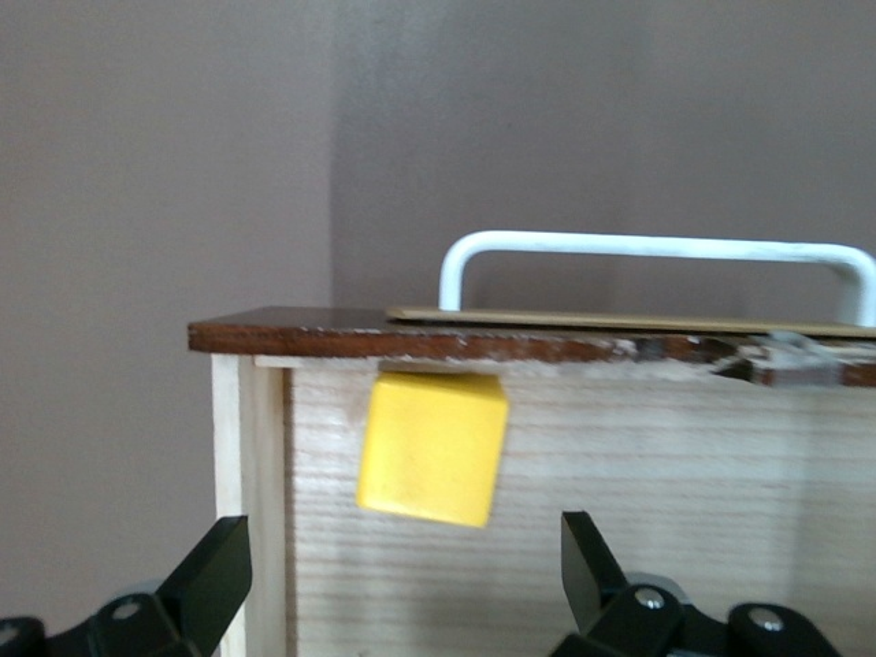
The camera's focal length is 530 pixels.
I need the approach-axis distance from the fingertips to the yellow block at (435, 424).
1.8 cm
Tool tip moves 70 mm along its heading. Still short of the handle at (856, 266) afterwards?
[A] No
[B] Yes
[A] No
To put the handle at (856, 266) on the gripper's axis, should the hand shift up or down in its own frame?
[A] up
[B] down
[A] up
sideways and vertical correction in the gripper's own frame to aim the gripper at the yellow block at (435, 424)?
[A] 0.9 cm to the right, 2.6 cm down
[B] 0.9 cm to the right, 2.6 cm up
[B] 0.9 cm to the right, 2.6 cm up
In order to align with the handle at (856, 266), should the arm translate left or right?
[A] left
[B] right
[B] right
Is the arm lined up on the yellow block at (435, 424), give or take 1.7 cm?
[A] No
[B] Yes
[A] No
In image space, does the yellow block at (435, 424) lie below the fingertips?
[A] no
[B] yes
[A] no
